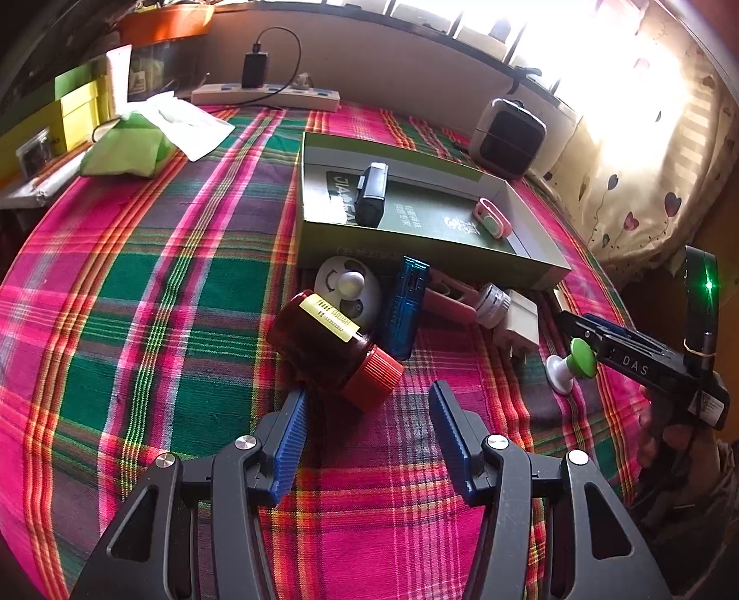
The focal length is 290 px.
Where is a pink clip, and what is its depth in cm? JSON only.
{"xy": [492, 217], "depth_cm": 25.8}
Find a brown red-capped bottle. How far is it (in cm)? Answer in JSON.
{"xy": [328, 342], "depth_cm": 11.2}
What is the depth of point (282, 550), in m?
0.08
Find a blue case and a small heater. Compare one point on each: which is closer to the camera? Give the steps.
Blue case: at (407, 307), depth ≈ 13.9 cm
Small heater: at (508, 136), depth ≈ 36.4 cm
Depths: 13.9 < 36.4
Answer: blue case
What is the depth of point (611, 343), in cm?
14.0
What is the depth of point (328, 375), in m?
0.11
